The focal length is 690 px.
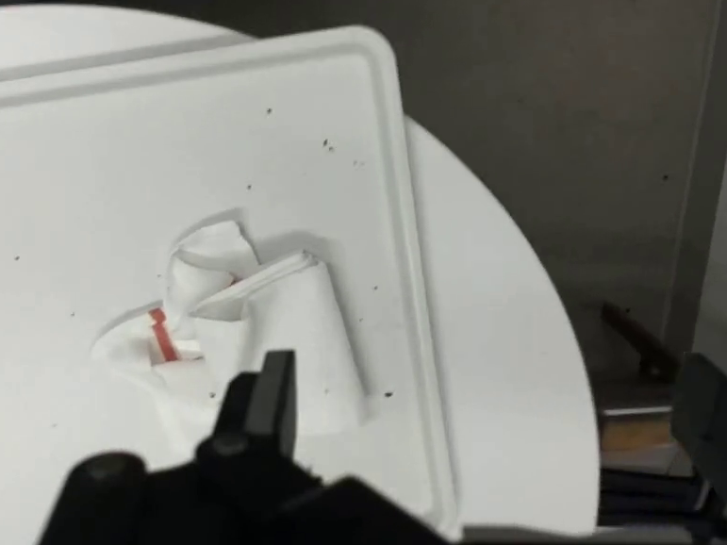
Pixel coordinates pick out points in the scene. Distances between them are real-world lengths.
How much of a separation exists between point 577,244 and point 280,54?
102.6 cm

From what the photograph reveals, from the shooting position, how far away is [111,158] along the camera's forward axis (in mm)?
534

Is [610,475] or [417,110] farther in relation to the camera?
[417,110]

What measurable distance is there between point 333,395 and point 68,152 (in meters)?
0.286

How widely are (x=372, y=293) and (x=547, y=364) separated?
17.4 cm

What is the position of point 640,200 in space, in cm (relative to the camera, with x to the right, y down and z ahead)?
(55.9, -14.5, 141.4)

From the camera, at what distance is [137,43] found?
0.526m

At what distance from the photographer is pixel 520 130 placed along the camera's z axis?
4.447 feet

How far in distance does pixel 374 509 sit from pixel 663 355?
111.9 cm

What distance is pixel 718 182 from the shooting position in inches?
51.91

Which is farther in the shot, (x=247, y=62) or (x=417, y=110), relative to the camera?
(x=417, y=110)

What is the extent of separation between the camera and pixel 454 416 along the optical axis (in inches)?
24.43

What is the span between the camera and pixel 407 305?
591mm

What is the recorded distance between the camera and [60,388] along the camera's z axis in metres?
0.562

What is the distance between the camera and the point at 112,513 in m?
0.097

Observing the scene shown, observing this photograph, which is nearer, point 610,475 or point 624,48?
point 610,475

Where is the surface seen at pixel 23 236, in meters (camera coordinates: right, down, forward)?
(-0.264, -0.028, 0.534)

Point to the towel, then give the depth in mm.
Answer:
(310,338), 580 mm
